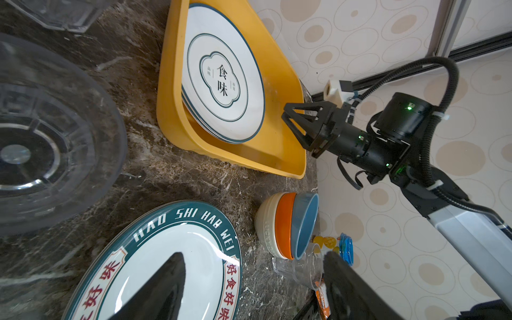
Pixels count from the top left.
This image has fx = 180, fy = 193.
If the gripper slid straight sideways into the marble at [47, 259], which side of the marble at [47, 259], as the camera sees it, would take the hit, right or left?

right

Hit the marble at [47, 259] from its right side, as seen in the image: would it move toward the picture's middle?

no

